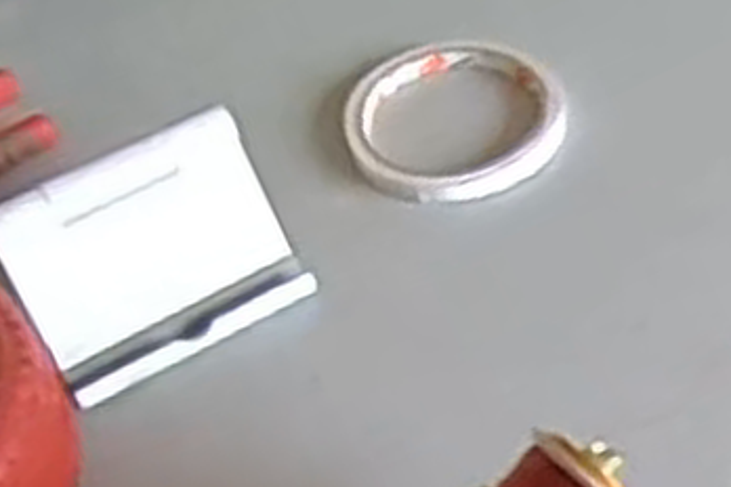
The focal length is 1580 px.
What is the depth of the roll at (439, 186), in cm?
67.5
